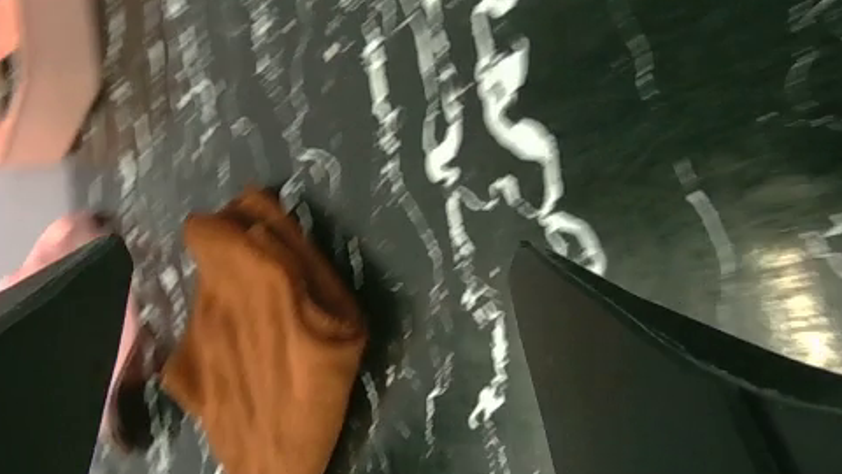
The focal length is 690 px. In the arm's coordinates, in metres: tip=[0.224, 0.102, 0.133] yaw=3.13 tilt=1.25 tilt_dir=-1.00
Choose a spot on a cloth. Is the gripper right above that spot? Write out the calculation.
Cloth: pixel (265, 364)
Going straight down, the gripper lands at: (650, 239)
Gap right in the image ≈ -0.216 m
Gap up in the image ≈ -0.079 m
Image right, in the arm's axes = (cos(yaw), sin(yaw)) = (cos(3.13), sin(3.13)) = (-1.000, 0.012)
Image up, in the arm's axes = (-sin(yaw), cos(yaw)) = (-0.012, -1.000)
Move = gap right · image right + gap up · image up = -0.216 · (-1.000, 0.012) + (-0.079) · (-0.012, -1.000) = (0.217, 0.076) m
Target = tip + move = (0.224, 0.102) + (0.217, 0.076) = (0.441, 0.178) m
Length of the move = √(0.217² + 0.076²) = 0.230 m
Lined up (within 0.02 m)? 0.230 ≥ 0.02, so no
